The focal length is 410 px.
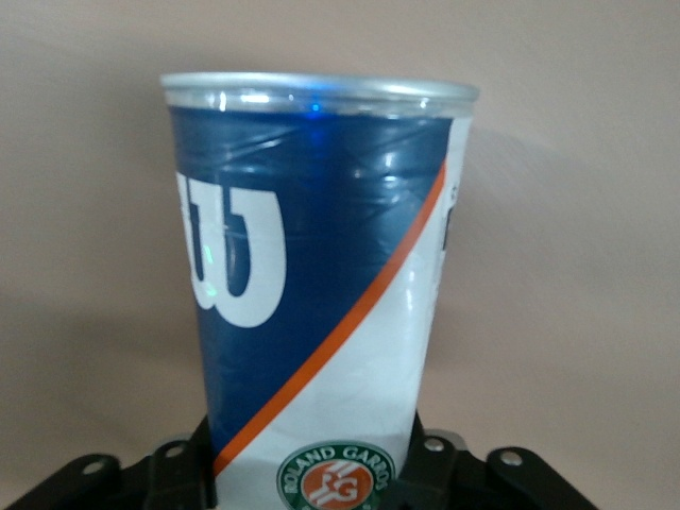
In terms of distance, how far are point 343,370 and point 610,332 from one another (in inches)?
5.89

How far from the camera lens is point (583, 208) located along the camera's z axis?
0.556ft

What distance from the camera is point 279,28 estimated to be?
15.7 cm

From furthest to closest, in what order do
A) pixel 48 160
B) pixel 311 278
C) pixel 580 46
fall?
pixel 48 160, pixel 580 46, pixel 311 278

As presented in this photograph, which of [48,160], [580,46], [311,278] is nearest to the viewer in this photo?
[311,278]

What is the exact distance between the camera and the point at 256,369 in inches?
3.85

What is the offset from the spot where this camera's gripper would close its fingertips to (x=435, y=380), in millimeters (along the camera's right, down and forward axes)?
(55, 0, 34)

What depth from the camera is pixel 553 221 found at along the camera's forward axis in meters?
0.172

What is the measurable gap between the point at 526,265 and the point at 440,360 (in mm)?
59

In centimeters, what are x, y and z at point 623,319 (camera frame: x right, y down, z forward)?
(12.6, 2.8, 18.2)

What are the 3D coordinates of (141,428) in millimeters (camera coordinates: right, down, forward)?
(-107, 92, 217)

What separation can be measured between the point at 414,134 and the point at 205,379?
0.085 metres

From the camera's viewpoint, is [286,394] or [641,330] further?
[641,330]

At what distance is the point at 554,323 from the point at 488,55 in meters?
0.118

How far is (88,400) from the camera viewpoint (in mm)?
214

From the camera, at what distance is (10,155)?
179 millimetres

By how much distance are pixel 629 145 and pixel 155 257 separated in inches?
8.12

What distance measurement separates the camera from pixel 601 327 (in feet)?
0.604

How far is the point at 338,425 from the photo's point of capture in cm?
10.2

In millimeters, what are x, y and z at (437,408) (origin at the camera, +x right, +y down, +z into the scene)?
(47, 75, 202)

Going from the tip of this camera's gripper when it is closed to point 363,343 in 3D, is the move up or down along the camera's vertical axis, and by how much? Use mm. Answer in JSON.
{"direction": "up", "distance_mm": 40}

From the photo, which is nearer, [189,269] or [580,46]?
[580,46]

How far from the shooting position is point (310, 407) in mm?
100

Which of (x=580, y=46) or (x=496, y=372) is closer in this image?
(x=580, y=46)

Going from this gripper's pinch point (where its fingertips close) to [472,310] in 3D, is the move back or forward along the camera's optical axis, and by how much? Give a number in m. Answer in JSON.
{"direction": "forward", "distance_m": 0.022}

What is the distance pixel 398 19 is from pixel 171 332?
0.170 meters

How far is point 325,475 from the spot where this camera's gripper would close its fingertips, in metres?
0.057
